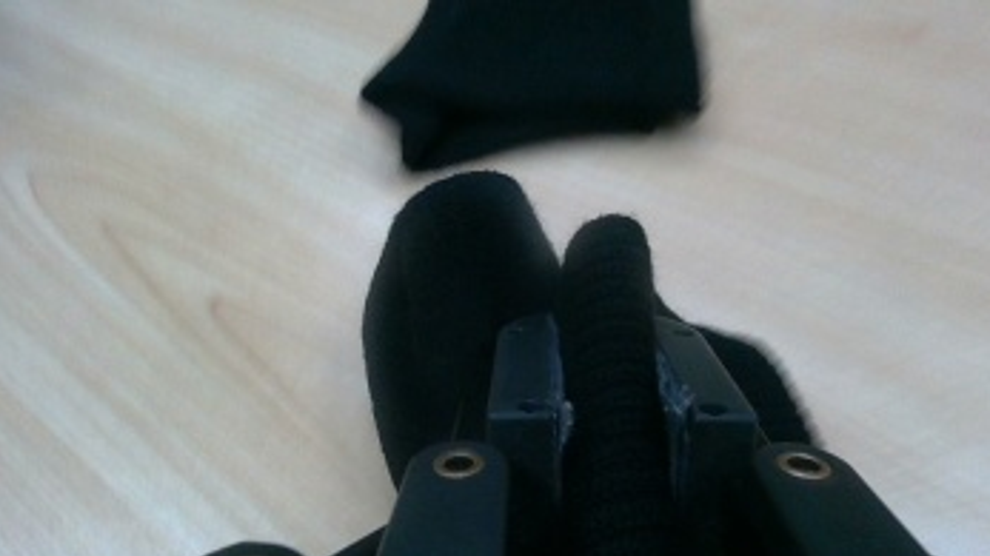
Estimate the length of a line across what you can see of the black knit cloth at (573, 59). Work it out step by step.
Physical span ≈ 9.9 cm
Opposite edges: (363, 96), (692, 39)
Apparent span = √((692 − 363)² + (96 − 39)²) = 334 px
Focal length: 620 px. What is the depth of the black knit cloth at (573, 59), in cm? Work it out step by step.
Distance = focal length × physical span / apparent span = 620 × 9.9 / 334 = 18.4 cm
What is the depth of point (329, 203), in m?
0.18
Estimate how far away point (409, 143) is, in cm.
17.8
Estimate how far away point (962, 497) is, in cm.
12.8
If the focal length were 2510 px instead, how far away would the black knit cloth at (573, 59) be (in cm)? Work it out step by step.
Distance = focal length × physical span / apparent span = 2510 × 9.9 / 334 = 74.4 cm
